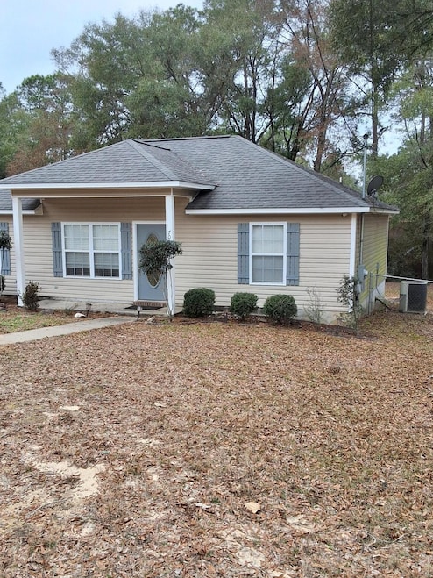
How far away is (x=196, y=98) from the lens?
25122 millimetres

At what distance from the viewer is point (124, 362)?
26.0ft

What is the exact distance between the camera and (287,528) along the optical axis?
3534 mm

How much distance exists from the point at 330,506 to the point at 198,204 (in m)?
9.63

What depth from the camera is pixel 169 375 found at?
23.5ft

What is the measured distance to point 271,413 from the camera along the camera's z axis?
225 inches

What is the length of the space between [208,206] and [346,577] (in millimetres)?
10194

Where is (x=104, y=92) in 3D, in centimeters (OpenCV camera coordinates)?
(-492, -862, 2382)

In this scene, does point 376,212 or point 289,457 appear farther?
point 376,212

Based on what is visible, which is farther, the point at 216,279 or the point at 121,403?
the point at 216,279

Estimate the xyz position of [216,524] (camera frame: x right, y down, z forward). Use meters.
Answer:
(0.00, 1.57, 3.54)

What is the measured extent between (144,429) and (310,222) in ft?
25.6

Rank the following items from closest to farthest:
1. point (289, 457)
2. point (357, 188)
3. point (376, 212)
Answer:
point (289, 457) → point (376, 212) → point (357, 188)

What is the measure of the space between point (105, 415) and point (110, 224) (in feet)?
27.9

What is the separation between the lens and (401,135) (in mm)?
21365

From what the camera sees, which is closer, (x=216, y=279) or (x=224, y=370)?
(x=224, y=370)

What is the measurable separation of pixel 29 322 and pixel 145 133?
13.4 m

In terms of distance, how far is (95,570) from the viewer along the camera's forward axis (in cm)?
301

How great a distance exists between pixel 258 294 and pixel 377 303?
4.77 metres

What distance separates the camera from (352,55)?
8.82 m

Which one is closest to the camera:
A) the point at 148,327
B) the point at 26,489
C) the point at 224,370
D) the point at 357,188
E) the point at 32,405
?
the point at 26,489

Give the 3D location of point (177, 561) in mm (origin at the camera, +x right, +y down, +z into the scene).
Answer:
(-229, 1601, 3119)

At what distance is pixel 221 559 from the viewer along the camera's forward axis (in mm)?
3163
